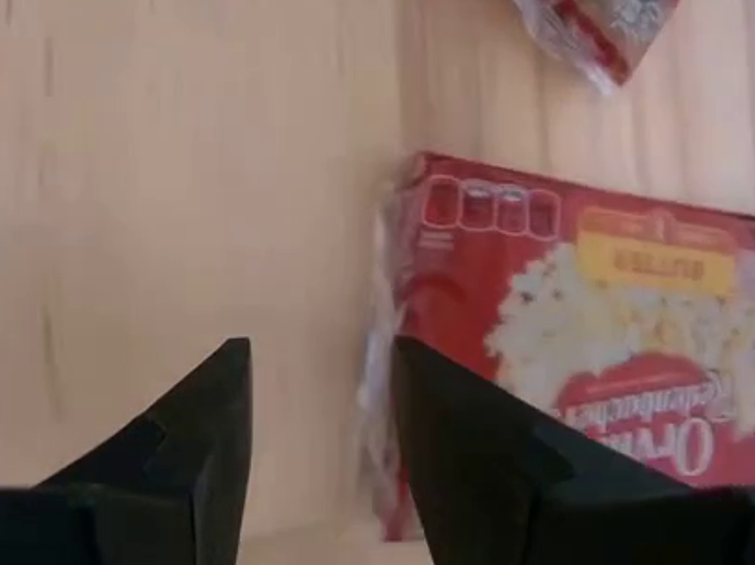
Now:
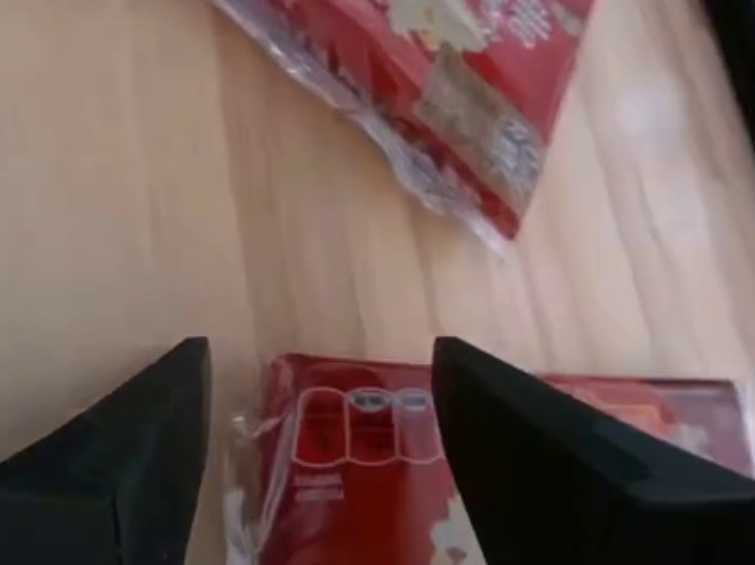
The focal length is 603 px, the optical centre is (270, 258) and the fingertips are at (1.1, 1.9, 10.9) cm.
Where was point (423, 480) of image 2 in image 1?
[510, 245]
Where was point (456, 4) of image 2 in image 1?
out of view
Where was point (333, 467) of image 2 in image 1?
[447, 228]
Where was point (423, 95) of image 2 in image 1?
out of view
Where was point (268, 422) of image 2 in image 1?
[406, 193]
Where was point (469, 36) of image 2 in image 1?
out of view
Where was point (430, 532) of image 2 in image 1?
[510, 279]
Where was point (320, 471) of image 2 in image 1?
[438, 229]
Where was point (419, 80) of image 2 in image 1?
out of view
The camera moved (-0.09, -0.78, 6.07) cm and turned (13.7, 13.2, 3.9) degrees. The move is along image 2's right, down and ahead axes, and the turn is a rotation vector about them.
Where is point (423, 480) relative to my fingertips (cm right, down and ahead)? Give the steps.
Match in image 1: (510, 245)
Lens distortion: small
Without the rotation = (510, 245) rotated by (-13.7, -13.2, -3.9) degrees = (366, 377)
Parallax in y = 377 - 480 = -103 px
Pixels from centre = 377 - 258 = 119 px
Depth = (focal length × move down - pixels from centre × move ahead) / parallax = (603 × (-0.78) - 119 × 6.07) / (-103) = (-470.34 - 722.33) / (-103) = -1192.67 / (-103) = 11.6 cm
Right of the camera = (x - centre x) × depth / focal length = (423 - 270) × 11.6 / 603 = 2.9 cm
Down from the camera = (y - centre y) × depth / focal length = (480 - 258) × 11.6 / 603 = 4.3 cm
Offset = (right, down, depth) - fingertips = (2.9, 4.3, 11.6) - (1.1, 1.9, 10.9) = (1.8, 2.4, 0.7) cm
Between the fingers? no
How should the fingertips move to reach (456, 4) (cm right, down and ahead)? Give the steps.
Match in image 1: out of view, so can't triangulate
Estimated depth ≈ 15.7 cm
Right of the camera = (x - centre x) × depth / focal length = (456 - 270) × 15.7 / 603 = 4.8 cm
Down from the camera = (y - centre y) × depth / focal length = (4 - 258) × 15.7 / 603 = -6.6 cm
Offset = (right, down, depth) - fingertips = (4.8, -6.6, 15.7) - (1.1, 1.9, 10.9) = (3.7, -8.5, 4.8) cm
Between the fingers? no
